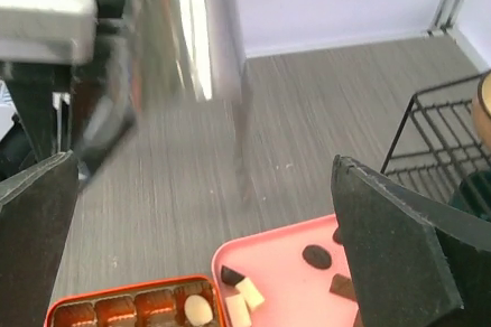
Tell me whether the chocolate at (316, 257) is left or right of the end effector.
I'm going with right.
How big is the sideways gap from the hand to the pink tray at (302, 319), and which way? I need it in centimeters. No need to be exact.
Roughly 11 centimeters right.
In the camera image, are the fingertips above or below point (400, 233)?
In the camera image, the fingertips are above point (400, 233).
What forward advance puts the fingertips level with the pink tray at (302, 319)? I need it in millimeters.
Approximately 53 millimeters.
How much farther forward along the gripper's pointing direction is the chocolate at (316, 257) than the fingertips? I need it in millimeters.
Roughly 124 millimeters ahead of the tips.
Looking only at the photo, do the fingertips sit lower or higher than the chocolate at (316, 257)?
In the photo, the fingertips appear higher than the chocolate at (316, 257).
